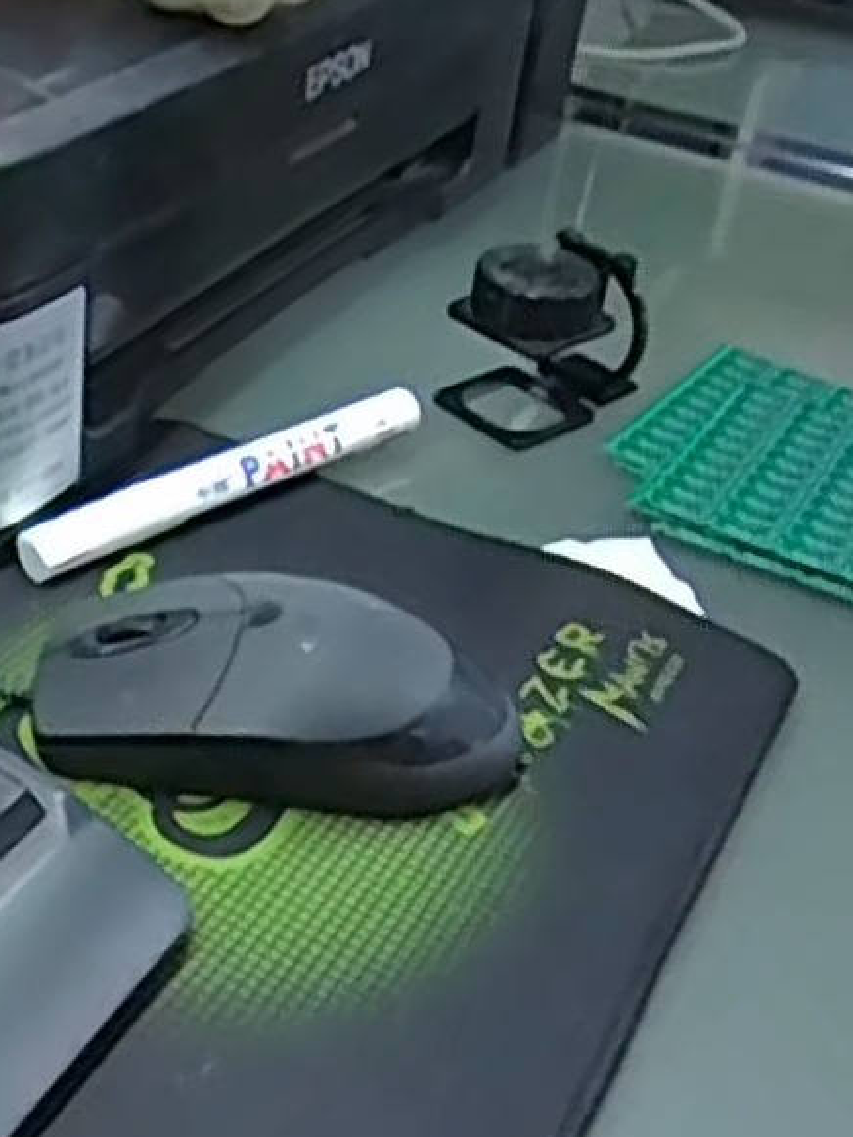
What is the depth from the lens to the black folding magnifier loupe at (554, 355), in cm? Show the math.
Edge pixels: (530, 241), (530, 450)
Physical size across the view: about 6.9 cm
Size in pixels = 450 - 241 = 209 px
Focal length: about 1500 px
Depth = focal length * physical size / size in pixels = 1500 * 6.9 / 209 = 49.5 cm
